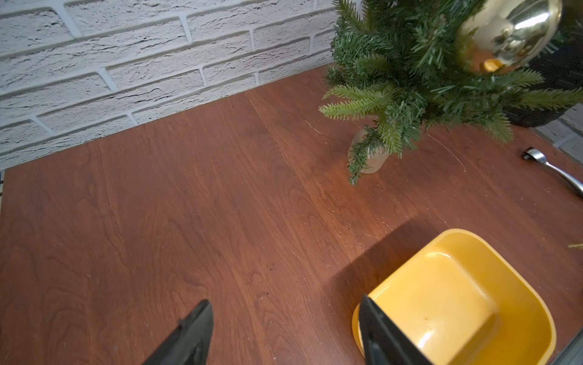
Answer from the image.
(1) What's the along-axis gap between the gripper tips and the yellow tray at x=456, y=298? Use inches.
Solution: 6.1
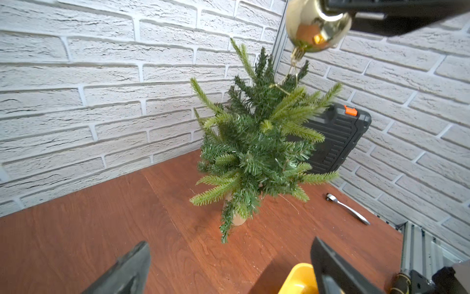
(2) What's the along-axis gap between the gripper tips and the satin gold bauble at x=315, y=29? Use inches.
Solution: 4.8
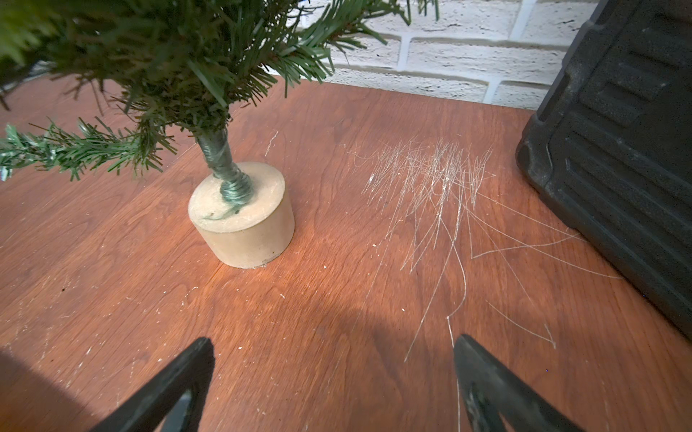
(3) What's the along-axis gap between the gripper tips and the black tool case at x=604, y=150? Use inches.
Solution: 4.3
